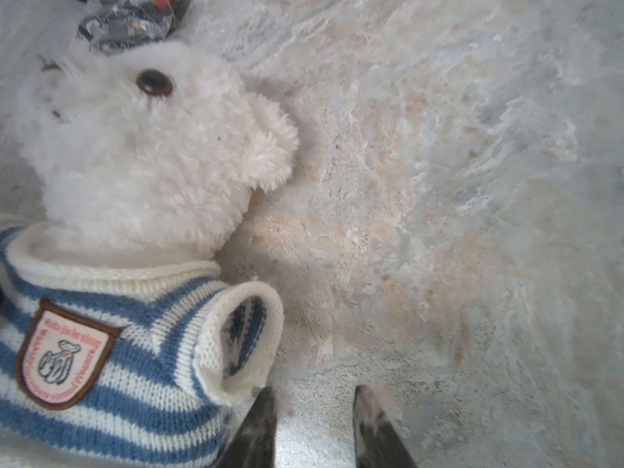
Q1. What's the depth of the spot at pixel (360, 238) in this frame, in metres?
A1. About 0.174 metres.

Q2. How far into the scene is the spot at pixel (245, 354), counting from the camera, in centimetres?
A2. About 12.2 centimetres from the camera.

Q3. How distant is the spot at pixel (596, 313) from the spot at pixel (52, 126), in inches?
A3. Straight line: 10.6 inches.

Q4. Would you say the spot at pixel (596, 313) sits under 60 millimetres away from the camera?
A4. Nope.

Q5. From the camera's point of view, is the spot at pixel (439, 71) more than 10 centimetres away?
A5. Yep.

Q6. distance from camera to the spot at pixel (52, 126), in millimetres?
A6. Its depth is about 115 millimetres.

